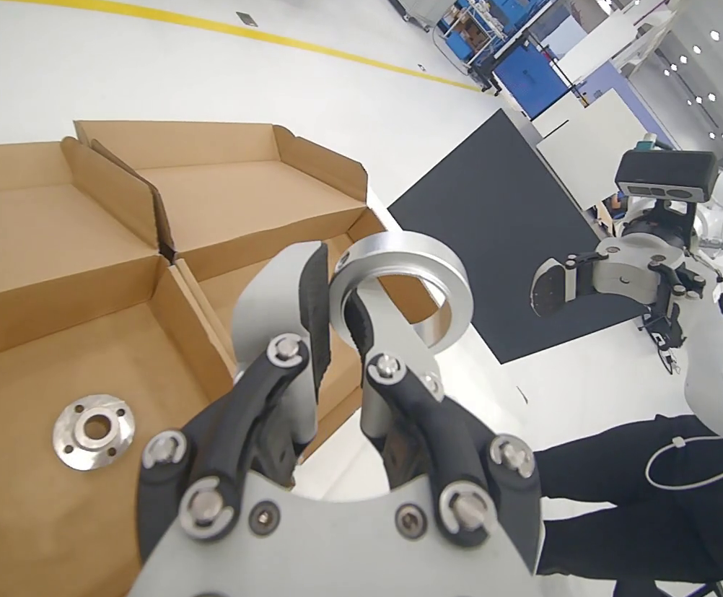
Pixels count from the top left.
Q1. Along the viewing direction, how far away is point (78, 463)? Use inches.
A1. 9.2 in

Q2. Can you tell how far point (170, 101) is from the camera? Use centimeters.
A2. 141.0 cm

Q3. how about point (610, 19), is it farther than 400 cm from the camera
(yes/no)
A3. yes

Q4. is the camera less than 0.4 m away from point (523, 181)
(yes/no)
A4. no

